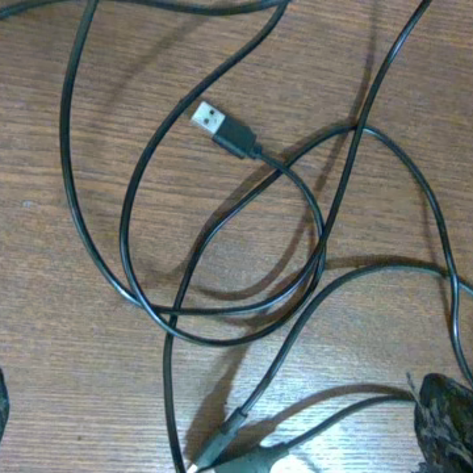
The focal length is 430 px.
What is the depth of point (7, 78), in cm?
18.5
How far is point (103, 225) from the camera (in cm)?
19.6
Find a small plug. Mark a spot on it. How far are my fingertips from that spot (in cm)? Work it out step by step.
Where the fingertips would meet: pixel (214, 391), depth ≈ 9.5 cm
Small plug: pixel (235, 137), depth ≈ 19.6 cm
Forward = object depth - fingertip depth = 19.6 - 9.5 = 10.1 cm
Right of the fingertips ≈ 0.9 cm
Down from the fingertips ≈ -8.0 cm
Total distance = √(forward² + right² + down²) = √(10.1² + 0.9² + (-8.0)²) = 12.9 cm
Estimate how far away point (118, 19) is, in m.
0.192
